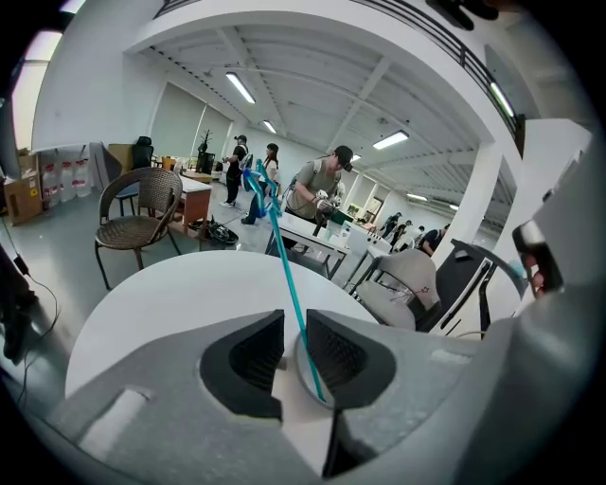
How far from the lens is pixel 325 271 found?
4.887 feet

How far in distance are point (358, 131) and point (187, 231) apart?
13.462 feet

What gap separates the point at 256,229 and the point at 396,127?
3.447m

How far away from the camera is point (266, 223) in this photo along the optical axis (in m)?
3.183

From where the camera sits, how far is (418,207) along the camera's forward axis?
4420 millimetres

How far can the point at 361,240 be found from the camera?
3.872 m

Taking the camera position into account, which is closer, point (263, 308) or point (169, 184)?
point (263, 308)

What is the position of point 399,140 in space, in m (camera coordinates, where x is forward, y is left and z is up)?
(1.951, -1.808, 1.785)

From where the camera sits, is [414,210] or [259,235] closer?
[259,235]

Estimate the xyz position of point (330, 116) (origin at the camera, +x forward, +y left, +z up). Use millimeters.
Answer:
(2796, -781, 2983)

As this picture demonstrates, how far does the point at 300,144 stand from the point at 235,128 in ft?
8.803

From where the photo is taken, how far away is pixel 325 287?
0.351 metres

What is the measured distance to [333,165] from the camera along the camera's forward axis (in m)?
1.310

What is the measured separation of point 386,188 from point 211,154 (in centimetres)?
601.1

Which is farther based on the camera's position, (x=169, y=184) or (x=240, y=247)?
(x=240, y=247)

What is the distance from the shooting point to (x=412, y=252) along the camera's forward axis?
918 mm

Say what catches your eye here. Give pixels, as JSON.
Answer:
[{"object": "stick", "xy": [279, 249]}]

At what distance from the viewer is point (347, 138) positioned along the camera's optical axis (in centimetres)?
361.1
